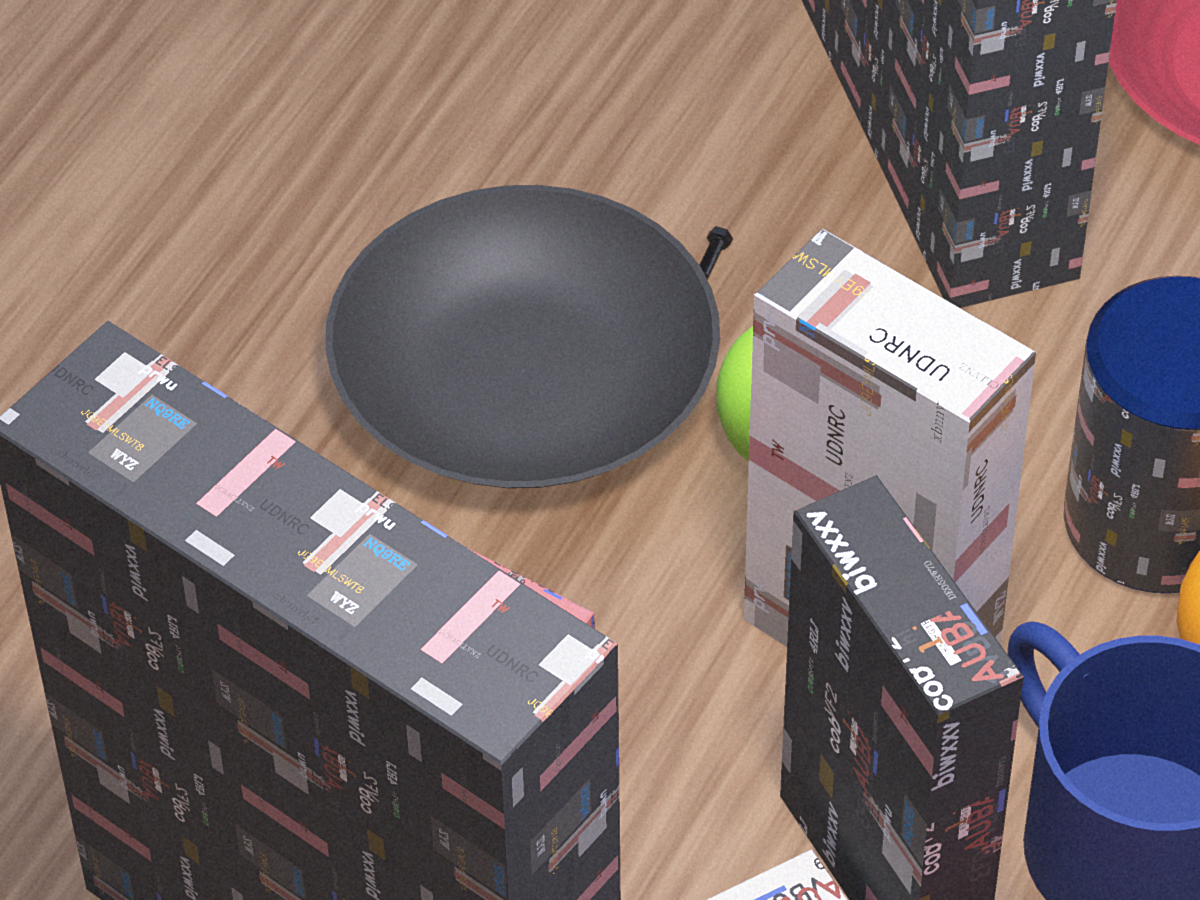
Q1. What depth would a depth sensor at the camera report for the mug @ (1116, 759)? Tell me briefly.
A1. 146cm.

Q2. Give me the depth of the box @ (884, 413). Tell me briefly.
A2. About 135cm from the camera.

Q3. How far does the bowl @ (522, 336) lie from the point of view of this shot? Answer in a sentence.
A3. It's 159cm away.

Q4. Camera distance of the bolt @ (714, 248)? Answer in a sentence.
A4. It's about 162cm away.

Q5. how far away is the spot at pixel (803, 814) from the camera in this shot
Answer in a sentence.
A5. The spot at pixel (803, 814) sits about 144cm away.

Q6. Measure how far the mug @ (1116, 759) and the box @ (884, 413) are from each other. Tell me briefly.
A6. 19cm

